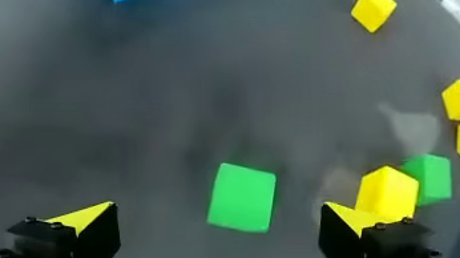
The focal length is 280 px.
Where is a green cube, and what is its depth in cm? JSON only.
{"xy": [243, 196], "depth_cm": 12.9}
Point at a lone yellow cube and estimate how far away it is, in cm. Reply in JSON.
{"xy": [374, 7], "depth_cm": 21.8}
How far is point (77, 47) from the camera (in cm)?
19.0
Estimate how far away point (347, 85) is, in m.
0.20
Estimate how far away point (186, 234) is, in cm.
14.4
